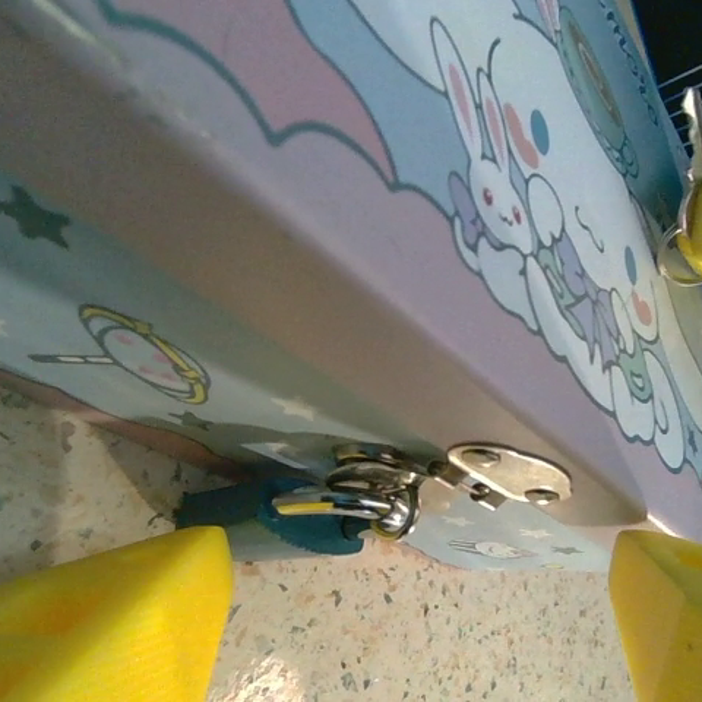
What move in the gripper's own frame would carry the fingertips to the padlock @ 282,516 (cm)? Answer: Looks like 2.2 cm left, 0.6 cm up and 0.3 cm forward.
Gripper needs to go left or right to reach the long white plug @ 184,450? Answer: This photo doesn't show any long white plug.
Locate the metal hasp with one point. Answer: 508,471
